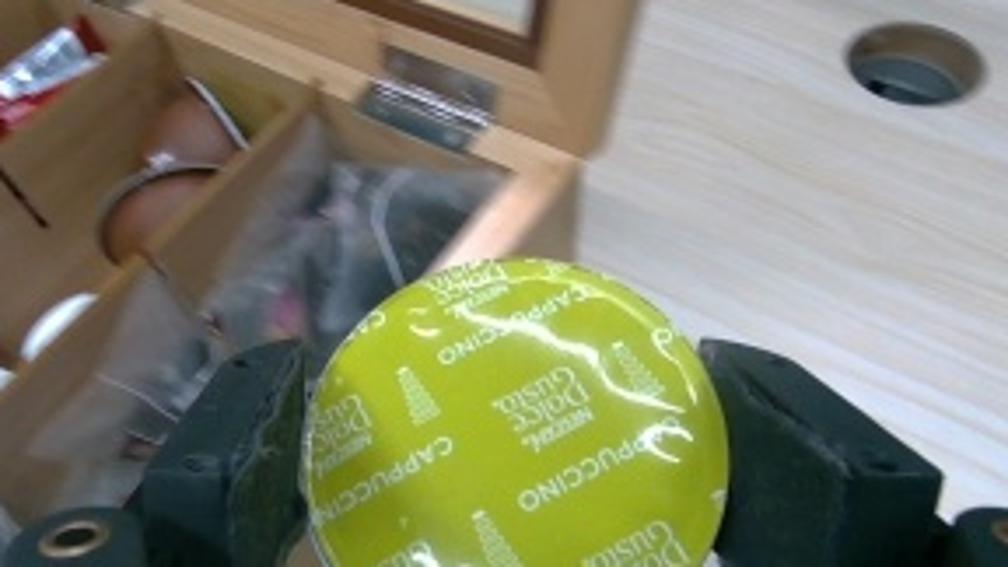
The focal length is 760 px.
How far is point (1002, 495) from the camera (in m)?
0.207
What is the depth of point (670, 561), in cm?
8.5
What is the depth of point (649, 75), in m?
0.310
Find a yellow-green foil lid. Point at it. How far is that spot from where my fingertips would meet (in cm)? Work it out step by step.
Where the fingertips would meet: at (492, 401), depth ≈ 11.2 cm
Yellow-green foil lid: at (512, 470), depth ≈ 8.8 cm
Forward = object depth - fingertip depth = 8.8 - 11.2 = -2.4 cm
Right of the fingertips ≈ 0.0 cm
Down from the fingertips ≈ 0.6 cm
Total distance = sqrt(forward^2 + right^2 + down^2) = sqrt((-2.4)^2 + 0.0^2 + 0.6^2) = 2.5 cm
